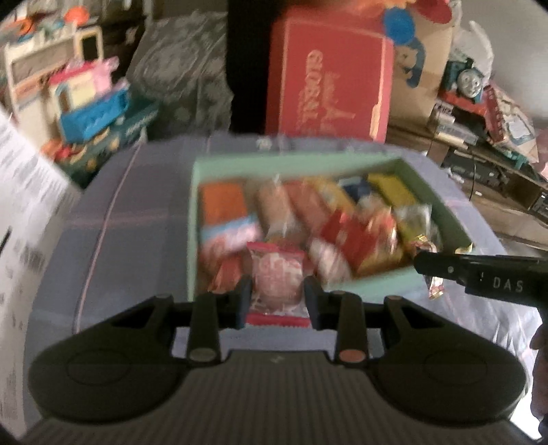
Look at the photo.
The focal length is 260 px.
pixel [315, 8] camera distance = 20 in
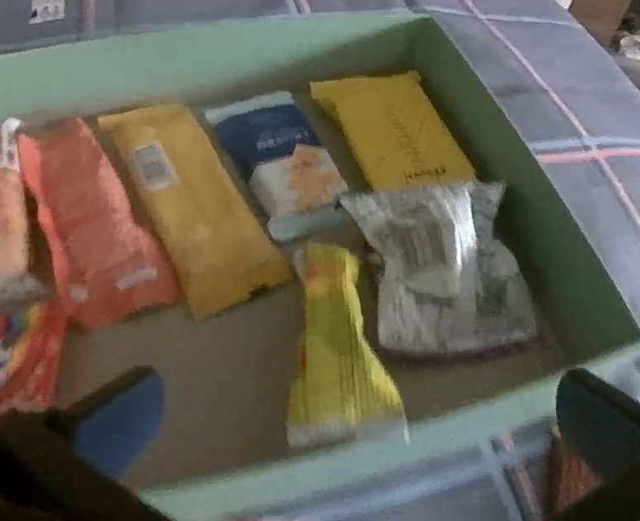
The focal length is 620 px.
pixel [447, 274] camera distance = 11 in
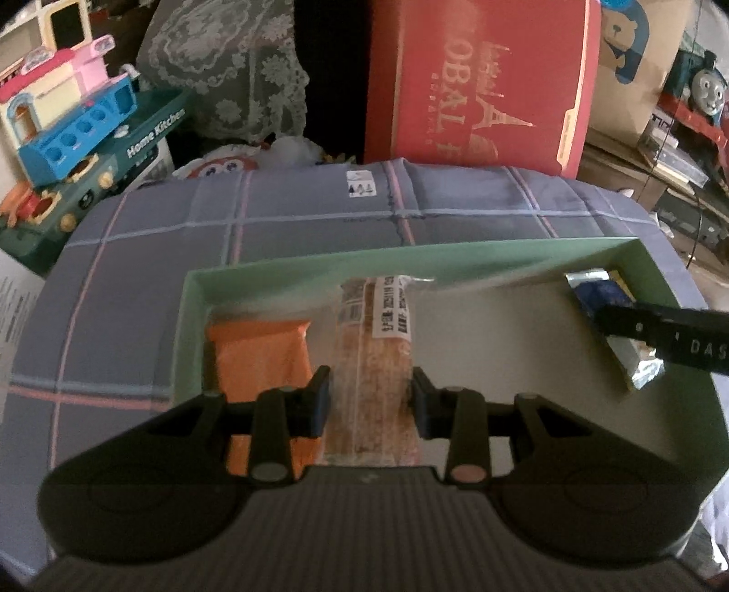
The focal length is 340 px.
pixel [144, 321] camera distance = 9 in
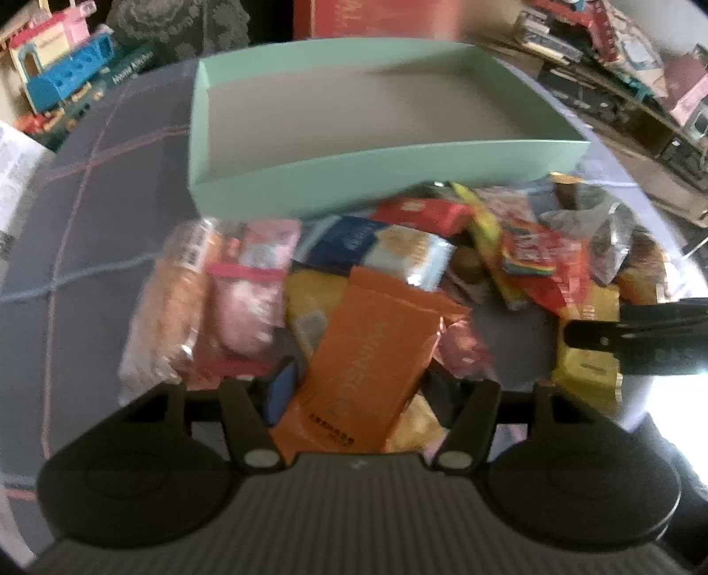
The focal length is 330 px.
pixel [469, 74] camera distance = 16 in
